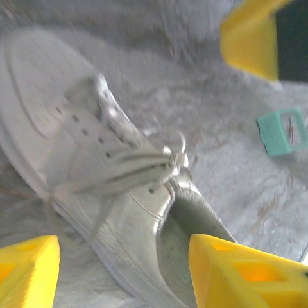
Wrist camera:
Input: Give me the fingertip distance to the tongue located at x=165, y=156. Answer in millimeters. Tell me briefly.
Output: Close to 81 mm.
